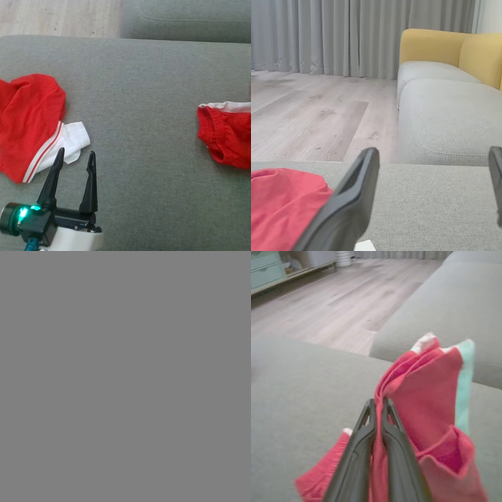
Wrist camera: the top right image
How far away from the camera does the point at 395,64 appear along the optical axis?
382.3cm

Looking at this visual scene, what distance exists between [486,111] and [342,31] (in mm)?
3214

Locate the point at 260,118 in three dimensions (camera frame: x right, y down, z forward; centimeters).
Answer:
(-74.2, -4.0, 197.7)

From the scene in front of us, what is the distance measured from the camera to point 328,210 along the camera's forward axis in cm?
7.6

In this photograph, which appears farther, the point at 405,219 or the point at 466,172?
the point at 466,172

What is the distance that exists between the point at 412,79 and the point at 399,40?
2165mm

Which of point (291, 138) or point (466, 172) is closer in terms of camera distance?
point (466, 172)

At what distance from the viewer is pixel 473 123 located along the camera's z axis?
2.502ft

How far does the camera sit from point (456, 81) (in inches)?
60.45

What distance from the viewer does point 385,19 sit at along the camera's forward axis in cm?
367.1

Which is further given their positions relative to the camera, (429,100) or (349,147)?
(349,147)

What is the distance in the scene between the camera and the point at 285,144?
157.1 cm

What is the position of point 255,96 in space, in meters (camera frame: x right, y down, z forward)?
(-0.999, -0.236, 2.551)

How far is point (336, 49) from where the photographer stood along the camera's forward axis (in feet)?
12.592

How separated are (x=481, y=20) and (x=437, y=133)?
3.021 meters

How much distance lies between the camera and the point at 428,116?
0.868 meters

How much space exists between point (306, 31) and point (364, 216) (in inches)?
157.92

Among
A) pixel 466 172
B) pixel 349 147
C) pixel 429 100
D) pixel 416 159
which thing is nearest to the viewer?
pixel 466 172

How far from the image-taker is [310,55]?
3895 millimetres

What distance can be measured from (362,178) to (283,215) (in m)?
0.231

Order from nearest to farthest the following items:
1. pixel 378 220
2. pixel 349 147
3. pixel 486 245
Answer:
pixel 486 245 < pixel 378 220 < pixel 349 147

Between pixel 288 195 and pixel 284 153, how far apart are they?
3.901ft

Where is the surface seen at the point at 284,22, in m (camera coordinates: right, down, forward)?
(-1.136, -1.306, 3.791)
